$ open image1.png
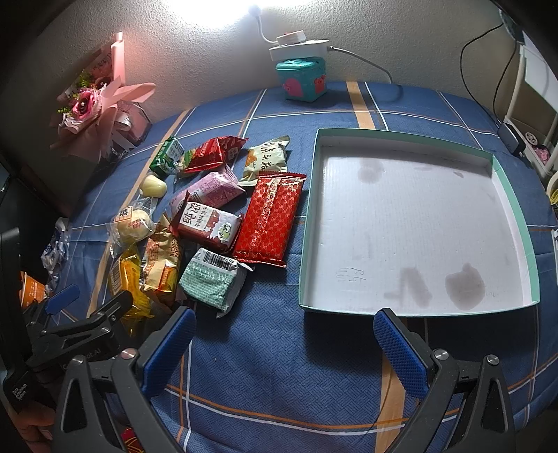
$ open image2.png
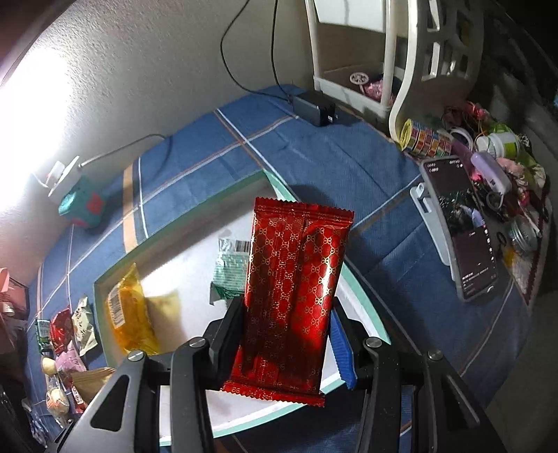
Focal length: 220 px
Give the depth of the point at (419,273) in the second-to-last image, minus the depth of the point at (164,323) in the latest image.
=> -2.9 cm
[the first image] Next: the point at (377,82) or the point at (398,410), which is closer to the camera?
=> the point at (398,410)
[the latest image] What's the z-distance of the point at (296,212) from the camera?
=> 11.0 cm
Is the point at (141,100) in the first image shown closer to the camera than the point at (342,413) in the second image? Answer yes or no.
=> no
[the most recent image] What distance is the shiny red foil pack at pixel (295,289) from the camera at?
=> 10.6 cm
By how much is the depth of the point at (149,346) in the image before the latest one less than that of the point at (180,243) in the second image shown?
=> 18.3 cm
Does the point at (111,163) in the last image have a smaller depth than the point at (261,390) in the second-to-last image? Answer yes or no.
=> no
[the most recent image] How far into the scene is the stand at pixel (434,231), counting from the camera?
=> 20.9 cm
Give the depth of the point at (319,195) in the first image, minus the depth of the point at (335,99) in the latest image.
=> -16.5 cm
